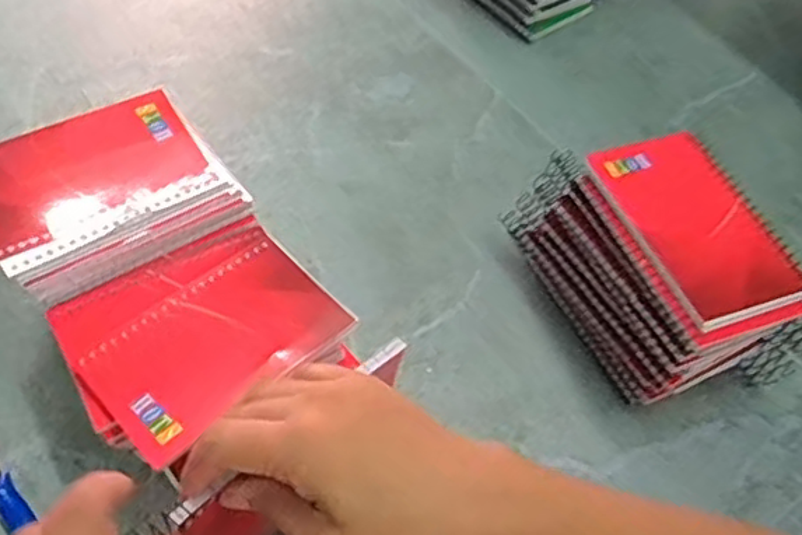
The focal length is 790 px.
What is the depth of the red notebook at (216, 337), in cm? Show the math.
Endpoints: (114, 421), (312, 279)
Actual span: about 13.1 cm
Apparent span = sqrt((312 - 114)^2 + (421 - 279)^2) = 244 px
Depth = focal length * actual span / apparent span = 790 * 13.1 / 244 = 42.4 cm
